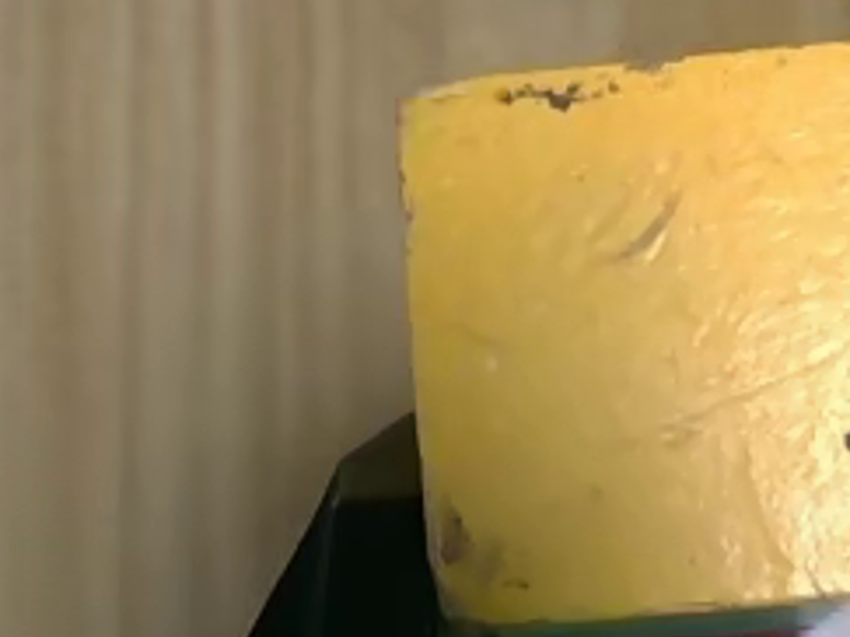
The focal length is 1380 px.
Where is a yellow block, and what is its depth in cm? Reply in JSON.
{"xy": [711, 376], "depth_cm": 9.6}
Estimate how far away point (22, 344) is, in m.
0.235
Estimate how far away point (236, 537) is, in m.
0.224
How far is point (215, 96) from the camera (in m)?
0.248
